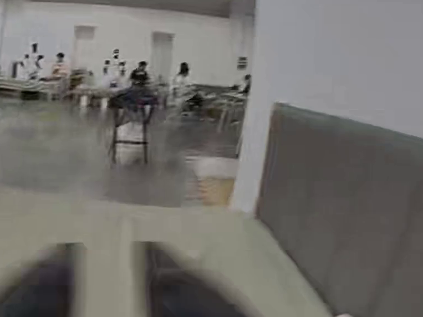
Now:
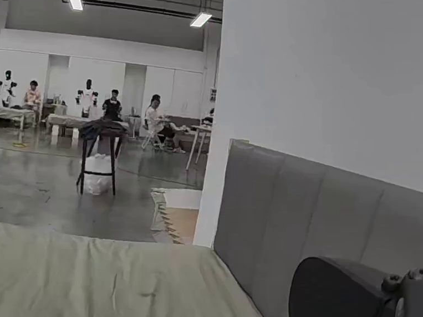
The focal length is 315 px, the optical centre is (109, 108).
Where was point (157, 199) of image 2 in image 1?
[190, 166]
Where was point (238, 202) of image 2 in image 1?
[280, 166]
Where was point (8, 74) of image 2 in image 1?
[34, 47]
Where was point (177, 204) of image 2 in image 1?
[210, 172]
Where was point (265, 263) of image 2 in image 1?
[310, 228]
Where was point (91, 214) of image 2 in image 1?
[125, 183]
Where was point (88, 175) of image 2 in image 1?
[121, 144]
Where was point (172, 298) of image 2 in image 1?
[218, 263]
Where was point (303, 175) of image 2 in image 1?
[351, 137]
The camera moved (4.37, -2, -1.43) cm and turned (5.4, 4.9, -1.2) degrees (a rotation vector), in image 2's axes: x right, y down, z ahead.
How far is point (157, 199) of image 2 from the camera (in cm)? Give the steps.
Same point in image 1: (190, 166)
Lens distortion: small
With the camera's turn undone = (190, 166) rotated by (-5.4, -4.9, 1.2) degrees = (162, 197)
Shift in x = 162 − 157 = 5 px, too small to triangulate
Depth ≈ 318.9 cm
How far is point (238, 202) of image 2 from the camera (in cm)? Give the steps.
Same point in image 1: (280, 166)
Lens distortion: too large to triangulate
Depth ≈ 86.4 cm
